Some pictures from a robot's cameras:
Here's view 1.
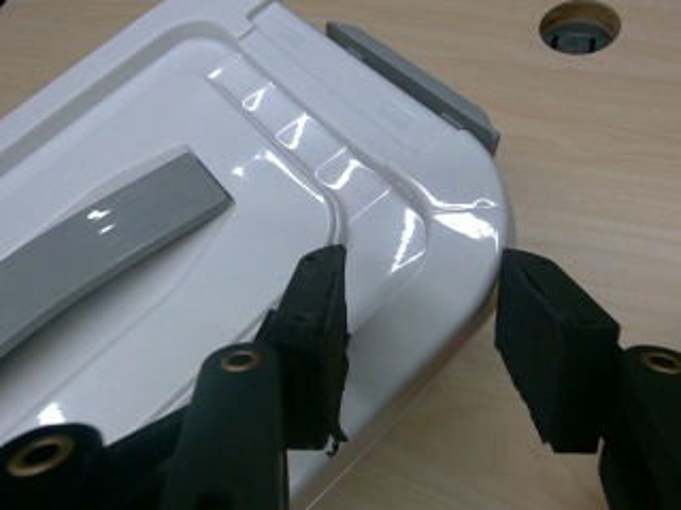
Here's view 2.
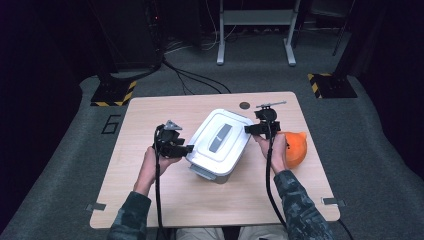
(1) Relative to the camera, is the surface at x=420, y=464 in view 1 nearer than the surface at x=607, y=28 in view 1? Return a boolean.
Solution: true
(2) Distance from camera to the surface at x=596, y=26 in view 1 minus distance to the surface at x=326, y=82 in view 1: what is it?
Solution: 11.5 cm
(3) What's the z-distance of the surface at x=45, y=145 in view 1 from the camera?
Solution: 21.7 cm
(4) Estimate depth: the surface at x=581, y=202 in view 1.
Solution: 24.0 cm
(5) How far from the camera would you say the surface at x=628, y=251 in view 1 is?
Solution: 22.3 cm
